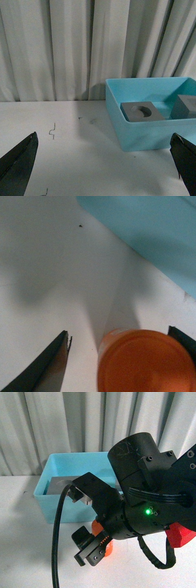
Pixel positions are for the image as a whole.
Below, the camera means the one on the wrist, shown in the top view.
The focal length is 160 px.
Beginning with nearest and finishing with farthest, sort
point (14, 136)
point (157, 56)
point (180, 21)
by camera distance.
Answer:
point (14, 136) < point (180, 21) < point (157, 56)

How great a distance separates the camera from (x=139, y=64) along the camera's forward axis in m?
0.57

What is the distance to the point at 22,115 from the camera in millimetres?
526

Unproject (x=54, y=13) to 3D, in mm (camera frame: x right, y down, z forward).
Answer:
(-118, -232, 440)

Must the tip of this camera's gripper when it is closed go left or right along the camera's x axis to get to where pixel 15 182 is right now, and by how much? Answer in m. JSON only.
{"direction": "left", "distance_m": 0.040}

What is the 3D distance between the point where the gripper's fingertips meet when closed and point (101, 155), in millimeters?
331

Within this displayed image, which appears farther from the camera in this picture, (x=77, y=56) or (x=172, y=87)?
(x=172, y=87)

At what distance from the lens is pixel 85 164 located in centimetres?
38.3

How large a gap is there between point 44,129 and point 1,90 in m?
0.23

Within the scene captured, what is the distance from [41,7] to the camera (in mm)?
438

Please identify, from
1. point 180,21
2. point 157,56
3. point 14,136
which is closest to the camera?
point 14,136

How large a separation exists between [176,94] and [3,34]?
24.74 inches

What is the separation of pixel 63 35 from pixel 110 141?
33.6 cm

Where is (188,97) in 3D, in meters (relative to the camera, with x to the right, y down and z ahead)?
(0.275, 0.000, 0.515)

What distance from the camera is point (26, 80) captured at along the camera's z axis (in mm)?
541

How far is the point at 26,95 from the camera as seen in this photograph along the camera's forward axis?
1.893 ft

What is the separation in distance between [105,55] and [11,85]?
34.5 cm

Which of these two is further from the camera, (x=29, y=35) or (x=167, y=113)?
(x=167, y=113)

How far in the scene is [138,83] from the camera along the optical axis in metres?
0.59

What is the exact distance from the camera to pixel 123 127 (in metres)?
0.39

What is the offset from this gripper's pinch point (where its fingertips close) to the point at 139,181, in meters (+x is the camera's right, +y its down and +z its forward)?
(0.087, 0.158, 0.253)

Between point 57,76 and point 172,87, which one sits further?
point 172,87

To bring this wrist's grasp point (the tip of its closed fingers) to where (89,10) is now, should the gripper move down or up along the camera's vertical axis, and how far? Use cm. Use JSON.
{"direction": "up", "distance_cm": 27.2}

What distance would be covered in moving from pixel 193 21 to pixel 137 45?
171mm

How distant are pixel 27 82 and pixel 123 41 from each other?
346 millimetres

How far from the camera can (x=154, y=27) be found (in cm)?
50.7

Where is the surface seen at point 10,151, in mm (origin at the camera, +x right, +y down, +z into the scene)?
(-43, 26, 77)
